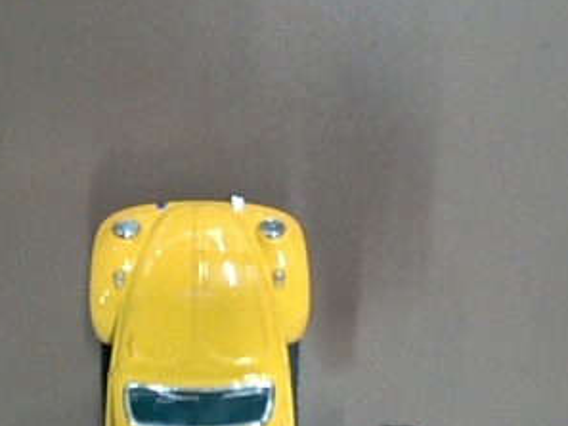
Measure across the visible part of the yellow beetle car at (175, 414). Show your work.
True size: about 3.8 cm
Edges: (106, 414), (295, 414)
Size in pixels = 295 - 106 = 189 px
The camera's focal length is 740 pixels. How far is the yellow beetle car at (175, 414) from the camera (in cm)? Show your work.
Depth = focal length * true size / size in pixels = 740 * 3.8 / 189 = 14.9 cm
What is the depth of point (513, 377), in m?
0.180
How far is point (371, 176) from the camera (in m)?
0.174
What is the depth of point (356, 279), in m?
0.177
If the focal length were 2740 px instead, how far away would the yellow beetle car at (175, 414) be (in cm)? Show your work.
Depth = focal length * true size / size in pixels = 2740 * 3.8 / 189 = 55.1 cm
